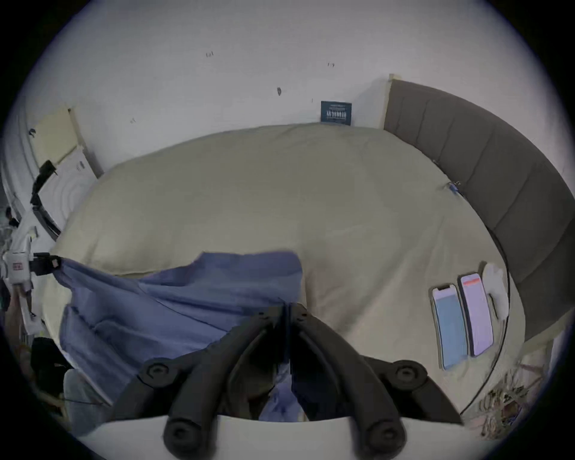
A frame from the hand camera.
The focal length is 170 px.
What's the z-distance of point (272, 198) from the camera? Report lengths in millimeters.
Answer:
Roughly 359 mm
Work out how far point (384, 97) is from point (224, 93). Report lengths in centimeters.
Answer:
Roughly 87.3 cm
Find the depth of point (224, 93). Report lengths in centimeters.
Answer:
Roughly 66.9 cm
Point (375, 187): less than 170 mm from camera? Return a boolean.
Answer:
False
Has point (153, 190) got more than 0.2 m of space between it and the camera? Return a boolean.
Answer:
True
